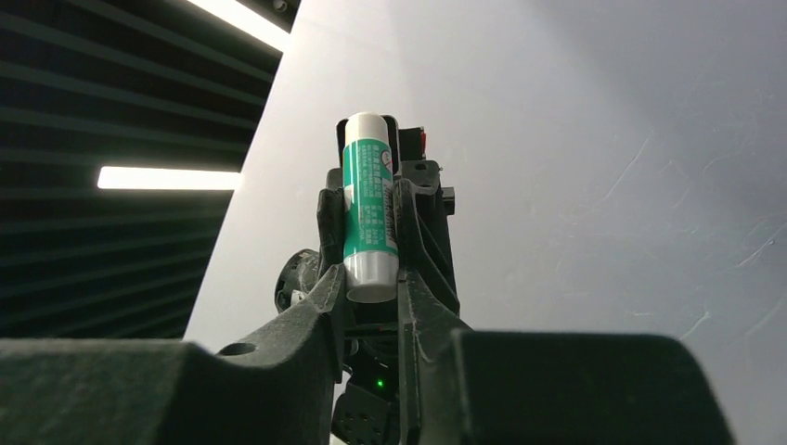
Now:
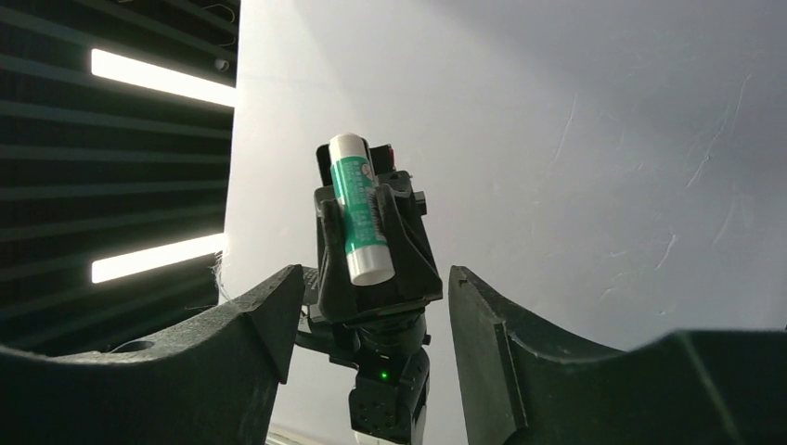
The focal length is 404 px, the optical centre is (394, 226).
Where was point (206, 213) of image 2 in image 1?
[225, 149]
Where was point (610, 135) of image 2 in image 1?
[671, 189]
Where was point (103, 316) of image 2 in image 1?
[100, 222]
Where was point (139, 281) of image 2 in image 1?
[143, 198]
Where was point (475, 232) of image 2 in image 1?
[498, 249]
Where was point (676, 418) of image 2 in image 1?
on the gripper
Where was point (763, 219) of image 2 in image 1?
out of view
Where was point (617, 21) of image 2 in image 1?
[719, 69]
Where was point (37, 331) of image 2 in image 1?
[32, 219]
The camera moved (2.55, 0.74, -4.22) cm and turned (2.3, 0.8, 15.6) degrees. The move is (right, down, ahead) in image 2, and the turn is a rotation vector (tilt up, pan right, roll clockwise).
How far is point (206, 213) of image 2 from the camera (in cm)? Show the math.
Same point in image 1: (225, 149)
Lens distortion: small
Corrected for the turn = (225, 149) rotated by (-2.3, -0.8, -15.6) degrees = (207, 214)
Shift in x = 207 - 206 = 1 px, too small to triangulate
Depth: about 244.2 cm
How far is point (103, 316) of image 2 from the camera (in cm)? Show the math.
Same point in image 1: (100, 222)
Lens distortion: small
Corrected for the turn = (100, 222) rotated by (-2.3, -0.8, -15.6) degrees = (102, 319)
Shift in y = 319 - 316 = 3 px, too small to triangulate
Depth: about 190.5 cm
